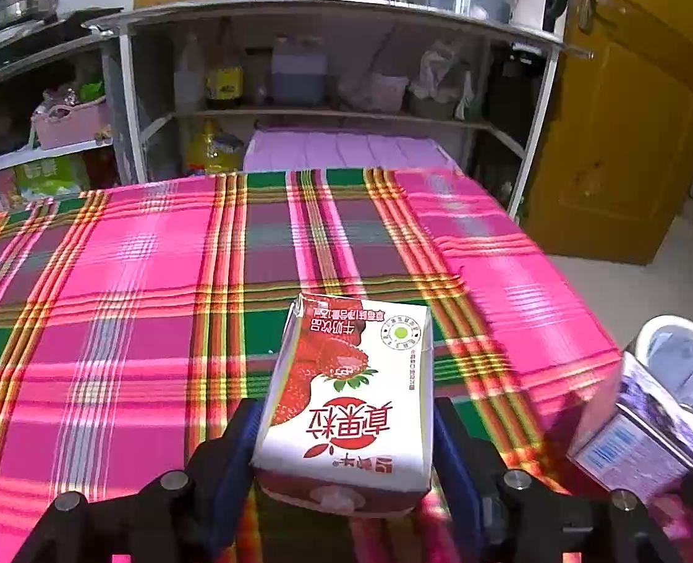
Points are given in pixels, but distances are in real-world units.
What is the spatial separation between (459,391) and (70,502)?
17.6 cm

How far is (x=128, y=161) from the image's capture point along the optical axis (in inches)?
31.32

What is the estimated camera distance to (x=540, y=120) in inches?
32.18

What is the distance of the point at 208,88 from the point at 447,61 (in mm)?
687

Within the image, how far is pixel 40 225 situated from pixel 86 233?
0.08 metres

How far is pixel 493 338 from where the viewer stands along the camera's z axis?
0.22 metres

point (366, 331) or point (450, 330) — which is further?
point (450, 330)

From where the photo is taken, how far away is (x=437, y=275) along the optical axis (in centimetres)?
25.9

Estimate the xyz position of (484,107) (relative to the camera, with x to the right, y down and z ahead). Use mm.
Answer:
(466, -597, 1138)

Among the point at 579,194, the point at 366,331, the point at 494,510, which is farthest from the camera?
the point at 579,194

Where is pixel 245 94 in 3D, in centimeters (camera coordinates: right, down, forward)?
(-30.6, -57.2, 103.1)

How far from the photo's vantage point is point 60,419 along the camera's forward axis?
0.15 meters

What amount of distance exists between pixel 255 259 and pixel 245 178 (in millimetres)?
136

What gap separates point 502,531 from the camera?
0.06 m

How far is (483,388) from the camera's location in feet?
0.61

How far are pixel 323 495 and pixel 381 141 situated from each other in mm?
1058

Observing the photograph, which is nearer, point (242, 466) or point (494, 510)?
point (494, 510)

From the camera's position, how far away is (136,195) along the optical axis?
0.32 meters

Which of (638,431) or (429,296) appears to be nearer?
(638,431)

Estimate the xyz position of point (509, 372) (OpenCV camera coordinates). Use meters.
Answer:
(0.092, 0.050, 0.196)

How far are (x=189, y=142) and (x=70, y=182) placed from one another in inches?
16.98

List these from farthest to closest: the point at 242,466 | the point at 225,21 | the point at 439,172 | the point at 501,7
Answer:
the point at 225,21 > the point at 501,7 > the point at 439,172 > the point at 242,466

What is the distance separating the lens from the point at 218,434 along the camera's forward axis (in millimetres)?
156
